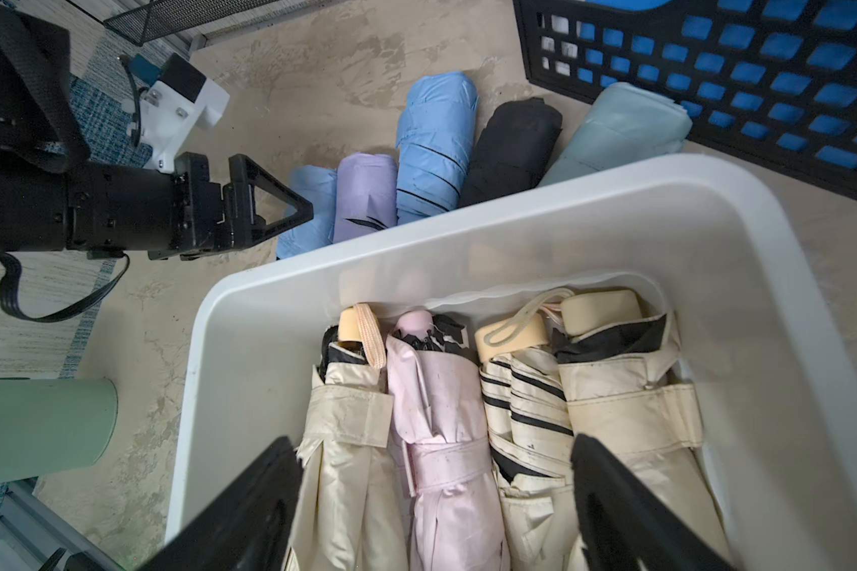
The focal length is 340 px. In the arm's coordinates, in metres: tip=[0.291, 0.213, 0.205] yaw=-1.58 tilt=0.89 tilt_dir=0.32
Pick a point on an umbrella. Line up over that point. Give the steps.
Umbrella: at (457, 540)
Where the gripper would land: (518, 429)
Gap right in the picture ≈ -0.036 m
Gap up in the picture ≈ -0.054 m
Picture right, in the arm's axes = (cos(yaw), sin(yaw)) = (cos(-1.58), sin(-1.58)) = (-0.009, -1.000)
Picture up, in the arm's axes = (-sin(yaw), cos(yaw)) = (1.000, -0.009)
Move = gap right × picture right + gap up × picture up = -0.036 × (-0.009, -1.000) + (-0.054) × (1.000, -0.009) = (-0.054, 0.036) m
Goal = tip + move = (0.291, 0.213) + (-0.054, 0.036) = (0.237, 0.249) m
Distance to move = √((-0.054)² + 0.036²) = 0.065 m
Lined up already (within 0.02 m)? 0.065 ≥ 0.02, so no
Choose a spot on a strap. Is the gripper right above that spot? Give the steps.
Strap: at (649, 421)
Where the gripper would land: (518, 429)
Gap right in the picture ≈ 0.074 m
Gap up in the picture ≈ 0.006 m
Picture right, in the arm's axes = (cos(yaw), sin(yaw)) = (cos(-1.58), sin(-1.58)) = (-0.009, -1.000)
Picture up, in the arm's axes = (-sin(yaw), cos(yaw)) = (1.000, -0.009)
Move = gap right × picture right + gap up × picture up = 0.074 × (-0.009, -1.000) + 0.006 × (1.000, -0.009) = (0.005, -0.074) m
Goal = tip + move = (0.291, 0.213) + (0.005, -0.074) = (0.296, 0.139) m
Distance to move = √(0.005² + (-0.074)²) = 0.074 m
Lined up (within 0.02 m)? 0.074 ≥ 0.02, so no
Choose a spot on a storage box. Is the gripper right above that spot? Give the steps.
Storage box: at (672, 227)
Where the gripper would land: (518, 429)
Gap right in the picture ≈ 0.090 m
Gap up in the picture ≈ 0.087 m
Picture right, in the arm's axes = (cos(yaw), sin(yaw)) = (cos(-1.58), sin(-1.58)) = (-0.009, -1.000)
Picture up, in the arm's axes = (-sin(yaw), cos(yaw)) = (1.000, -0.009)
Move = gap right × picture right + gap up × picture up = 0.090 × (-0.009, -1.000) + 0.087 × (1.000, -0.009) = (0.086, -0.091) m
Goal = tip + move = (0.291, 0.213) + (0.086, -0.091) = (0.377, 0.122) m
Distance to move = √(0.086² + (-0.091)²) = 0.125 m
Lined up (within 0.02 m)? 0.125 ≥ 0.02, so no
